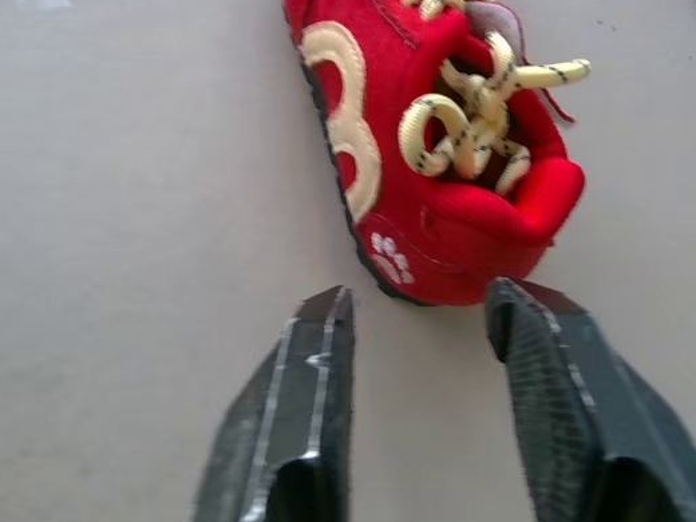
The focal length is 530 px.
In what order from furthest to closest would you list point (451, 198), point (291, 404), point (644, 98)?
point (644, 98)
point (451, 198)
point (291, 404)

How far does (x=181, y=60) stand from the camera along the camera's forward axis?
0.16 meters

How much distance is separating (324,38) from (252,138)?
38mm

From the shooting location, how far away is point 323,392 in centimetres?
6.8

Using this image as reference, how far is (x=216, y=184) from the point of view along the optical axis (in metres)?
0.15

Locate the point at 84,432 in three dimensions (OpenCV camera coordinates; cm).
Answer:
(-6.3, 4.1, 13.1)

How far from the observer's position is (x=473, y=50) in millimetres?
116

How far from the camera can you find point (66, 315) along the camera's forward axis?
13.5cm

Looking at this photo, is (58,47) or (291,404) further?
(58,47)

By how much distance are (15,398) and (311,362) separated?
95 millimetres

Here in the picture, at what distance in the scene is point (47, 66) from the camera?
0.15 meters

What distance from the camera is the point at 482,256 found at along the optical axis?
0.379 ft

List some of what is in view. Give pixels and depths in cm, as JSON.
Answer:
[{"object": "red shoe", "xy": [418, 122], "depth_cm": 10.7}]

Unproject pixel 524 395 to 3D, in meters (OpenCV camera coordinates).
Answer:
(0.028, 0.021, 0.081)

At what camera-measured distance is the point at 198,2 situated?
0.16 m

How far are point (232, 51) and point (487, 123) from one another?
0.09 meters

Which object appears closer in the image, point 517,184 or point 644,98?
point 517,184

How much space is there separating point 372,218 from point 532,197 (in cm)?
4.1
